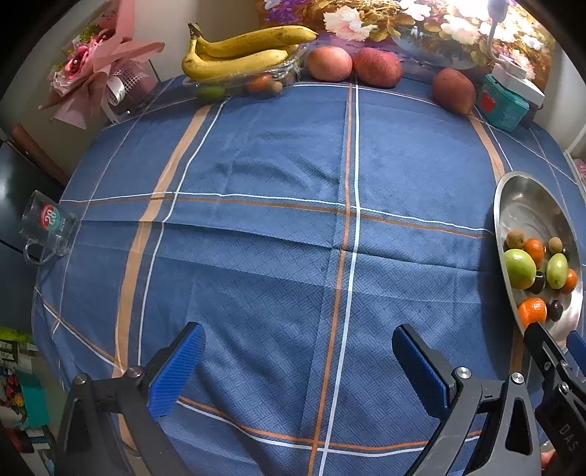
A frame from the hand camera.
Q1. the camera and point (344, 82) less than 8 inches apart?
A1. no

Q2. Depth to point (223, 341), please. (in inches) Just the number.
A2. 6.9

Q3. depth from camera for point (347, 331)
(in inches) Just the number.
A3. 6.6

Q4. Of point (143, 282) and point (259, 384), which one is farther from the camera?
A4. point (143, 282)

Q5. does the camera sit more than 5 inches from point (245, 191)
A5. yes

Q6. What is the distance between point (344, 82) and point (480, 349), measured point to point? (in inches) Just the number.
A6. 15.4

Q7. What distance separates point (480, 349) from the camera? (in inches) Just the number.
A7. 5.7

